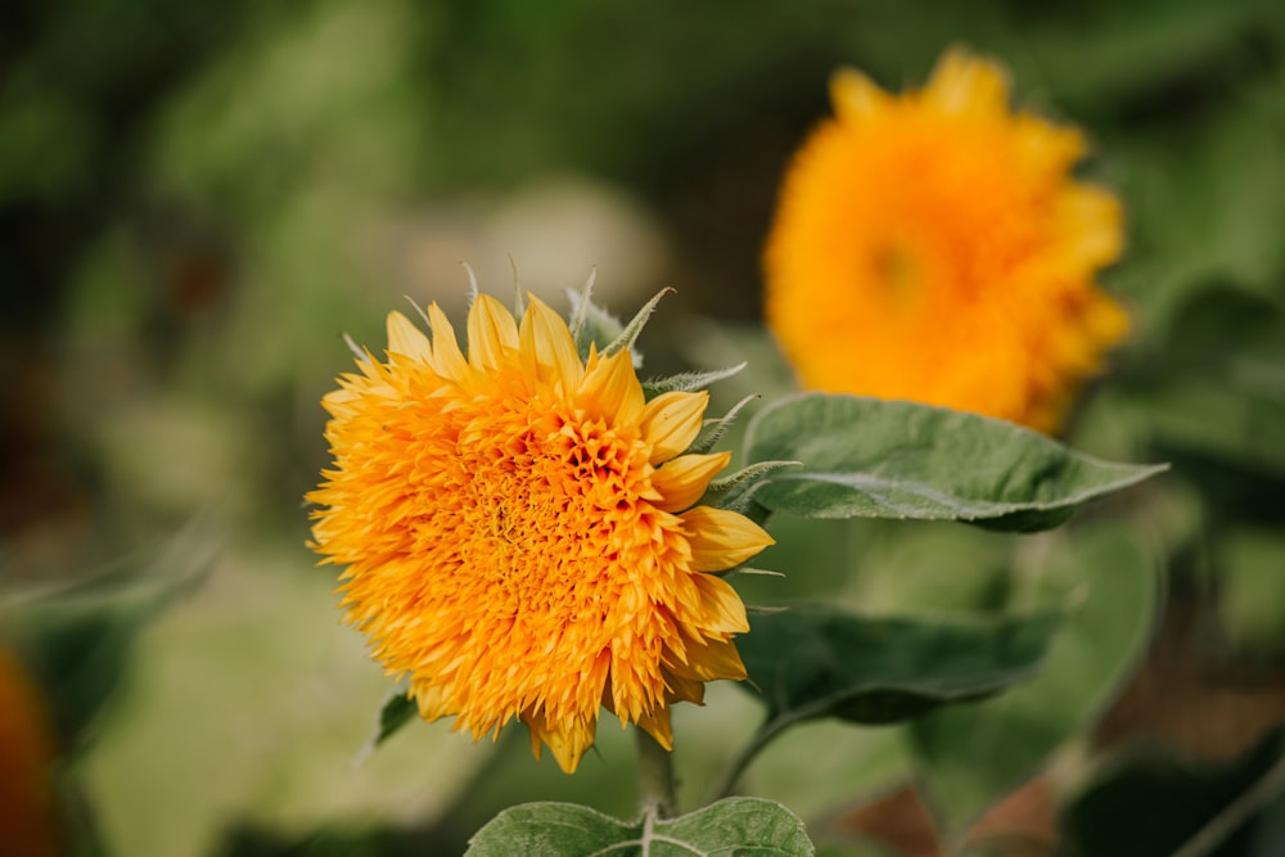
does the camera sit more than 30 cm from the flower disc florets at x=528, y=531 Yes
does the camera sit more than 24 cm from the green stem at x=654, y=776 Yes
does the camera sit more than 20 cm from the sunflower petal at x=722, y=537 Yes
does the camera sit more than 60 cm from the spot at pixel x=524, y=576 No
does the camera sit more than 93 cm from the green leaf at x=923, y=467 No
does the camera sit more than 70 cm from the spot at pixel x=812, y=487 No
